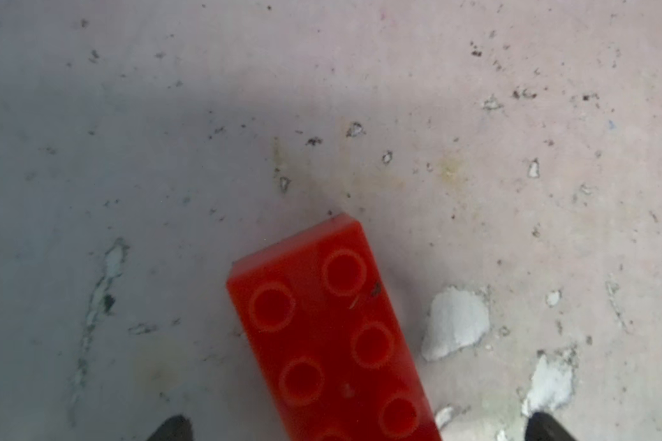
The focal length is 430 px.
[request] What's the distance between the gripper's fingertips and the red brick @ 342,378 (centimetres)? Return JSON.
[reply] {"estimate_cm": 1.1}
